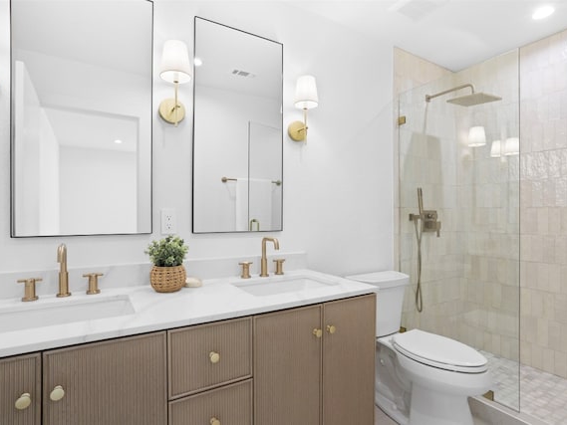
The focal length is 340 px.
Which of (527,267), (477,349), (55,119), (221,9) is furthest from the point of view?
(527,267)

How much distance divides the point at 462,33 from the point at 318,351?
7.46ft

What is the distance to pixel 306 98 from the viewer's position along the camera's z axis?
74.4 inches

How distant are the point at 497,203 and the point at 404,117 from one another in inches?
34.0

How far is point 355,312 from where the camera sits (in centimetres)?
151

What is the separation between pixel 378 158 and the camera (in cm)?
240

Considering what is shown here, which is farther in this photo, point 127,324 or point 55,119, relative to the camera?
point 55,119

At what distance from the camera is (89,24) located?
56.5 inches

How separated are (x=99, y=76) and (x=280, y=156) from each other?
3.14 ft

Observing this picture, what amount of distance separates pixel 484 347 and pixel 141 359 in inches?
77.9

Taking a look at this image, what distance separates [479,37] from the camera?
7.76 feet

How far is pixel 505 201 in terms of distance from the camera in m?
1.98

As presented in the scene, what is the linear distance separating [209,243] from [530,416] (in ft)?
6.36

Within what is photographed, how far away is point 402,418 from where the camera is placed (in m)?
1.94

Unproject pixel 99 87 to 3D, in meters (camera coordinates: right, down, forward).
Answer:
(-0.80, -0.55, 1.45)

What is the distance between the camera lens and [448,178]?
221cm

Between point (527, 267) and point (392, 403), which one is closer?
point (392, 403)

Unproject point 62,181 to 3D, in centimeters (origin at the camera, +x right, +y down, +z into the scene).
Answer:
(-91, -13, 137)

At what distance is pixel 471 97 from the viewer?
207 cm

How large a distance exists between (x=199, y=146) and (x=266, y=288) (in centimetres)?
79

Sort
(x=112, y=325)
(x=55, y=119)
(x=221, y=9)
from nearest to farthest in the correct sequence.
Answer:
(x=112, y=325)
(x=55, y=119)
(x=221, y=9)

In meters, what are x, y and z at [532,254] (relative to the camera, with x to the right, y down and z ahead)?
(1.81, 0.30, 2.50)

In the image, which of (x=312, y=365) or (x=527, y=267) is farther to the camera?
(x=527, y=267)
